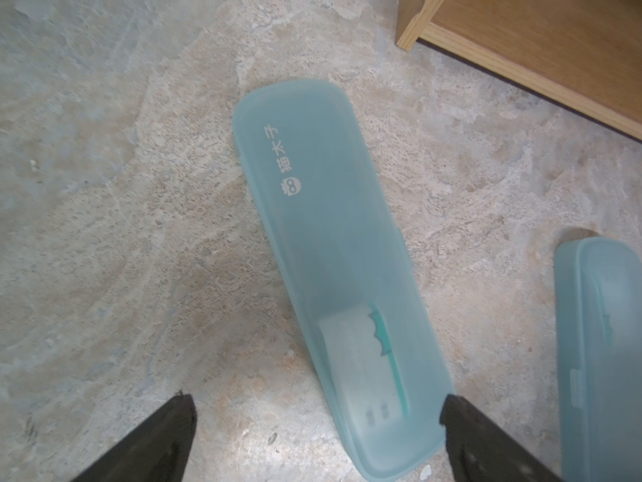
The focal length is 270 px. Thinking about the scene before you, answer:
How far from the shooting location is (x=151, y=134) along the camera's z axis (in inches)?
5.85

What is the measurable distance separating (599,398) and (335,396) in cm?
20.1

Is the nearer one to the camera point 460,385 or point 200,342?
point 200,342

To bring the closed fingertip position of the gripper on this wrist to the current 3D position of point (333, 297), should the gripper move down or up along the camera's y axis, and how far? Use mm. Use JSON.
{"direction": "up", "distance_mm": 24}

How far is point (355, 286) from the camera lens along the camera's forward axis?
15.7 centimetres

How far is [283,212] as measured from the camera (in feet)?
0.515

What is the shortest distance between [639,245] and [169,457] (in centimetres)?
38.2

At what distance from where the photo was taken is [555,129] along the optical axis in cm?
23.6

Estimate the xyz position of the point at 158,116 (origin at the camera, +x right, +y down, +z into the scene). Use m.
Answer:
(-0.089, -0.064, 0.151)

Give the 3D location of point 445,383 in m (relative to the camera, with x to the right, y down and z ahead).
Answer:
(0.080, 0.086, 0.170)

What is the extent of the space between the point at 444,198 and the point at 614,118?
17.3 cm

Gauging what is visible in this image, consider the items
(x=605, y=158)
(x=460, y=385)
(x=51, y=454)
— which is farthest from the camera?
(x=605, y=158)

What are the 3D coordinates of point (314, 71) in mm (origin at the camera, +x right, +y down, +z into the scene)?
(-4, -104, 181)

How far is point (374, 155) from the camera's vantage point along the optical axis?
18.5 cm

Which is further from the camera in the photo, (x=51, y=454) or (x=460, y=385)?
(x=460, y=385)

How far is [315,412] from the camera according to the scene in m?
0.149

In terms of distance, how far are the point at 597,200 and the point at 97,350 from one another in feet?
1.240

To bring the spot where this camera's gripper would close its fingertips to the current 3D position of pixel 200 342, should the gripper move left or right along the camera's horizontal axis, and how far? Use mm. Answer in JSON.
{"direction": "left", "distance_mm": 63}

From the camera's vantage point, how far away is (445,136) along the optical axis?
0.667 ft

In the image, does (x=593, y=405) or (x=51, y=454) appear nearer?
(x=51, y=454)

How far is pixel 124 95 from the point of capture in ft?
0.485

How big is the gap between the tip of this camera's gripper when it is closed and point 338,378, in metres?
0.053

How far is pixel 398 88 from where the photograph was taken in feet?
0.647

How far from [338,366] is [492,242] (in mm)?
146

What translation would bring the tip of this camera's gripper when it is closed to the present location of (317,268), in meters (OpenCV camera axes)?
(-0.002, -0.039, 0.059)

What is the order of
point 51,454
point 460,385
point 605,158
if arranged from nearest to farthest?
1. point 51,454
2. point 460,385
3. point 605,158

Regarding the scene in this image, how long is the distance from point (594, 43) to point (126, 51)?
1.125 feet
